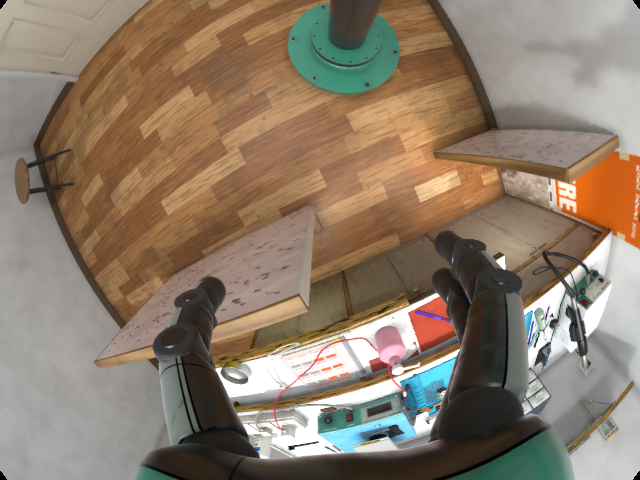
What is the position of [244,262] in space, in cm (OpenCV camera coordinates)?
(-26.1, 7.8, 79.1)

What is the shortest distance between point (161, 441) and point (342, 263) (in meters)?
2.127

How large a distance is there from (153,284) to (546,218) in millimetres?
2351

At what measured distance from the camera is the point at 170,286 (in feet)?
3.484

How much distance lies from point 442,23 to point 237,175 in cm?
142.7

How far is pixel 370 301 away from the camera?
3.154ft

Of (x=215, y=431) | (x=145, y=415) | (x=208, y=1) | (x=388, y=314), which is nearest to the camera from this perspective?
(x=215, y=431)

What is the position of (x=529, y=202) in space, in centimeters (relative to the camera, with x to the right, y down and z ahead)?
(113.6, -20.3, 92.4)

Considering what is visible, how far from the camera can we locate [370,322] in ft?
1.888

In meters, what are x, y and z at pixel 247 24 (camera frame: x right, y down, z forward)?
(-0.373, -1.110, 0.826)

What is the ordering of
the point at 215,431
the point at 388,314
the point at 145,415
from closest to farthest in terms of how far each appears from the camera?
the point at 215,431 < the point at 388,314 < the point at 145,415

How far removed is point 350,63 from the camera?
813 mm

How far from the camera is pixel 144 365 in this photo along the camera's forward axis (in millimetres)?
1505

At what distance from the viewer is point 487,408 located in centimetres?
2.7

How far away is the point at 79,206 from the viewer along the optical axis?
1146 millimetres

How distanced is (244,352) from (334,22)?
1166 mm

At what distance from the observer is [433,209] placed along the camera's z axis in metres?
1.186

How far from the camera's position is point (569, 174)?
0.322 m

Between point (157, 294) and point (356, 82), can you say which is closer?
point (356, 82)

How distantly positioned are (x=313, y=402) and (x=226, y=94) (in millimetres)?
1348

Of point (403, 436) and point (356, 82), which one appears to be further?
point (356, 82)

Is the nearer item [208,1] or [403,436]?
[403,436]

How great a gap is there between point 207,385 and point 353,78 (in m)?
1.183
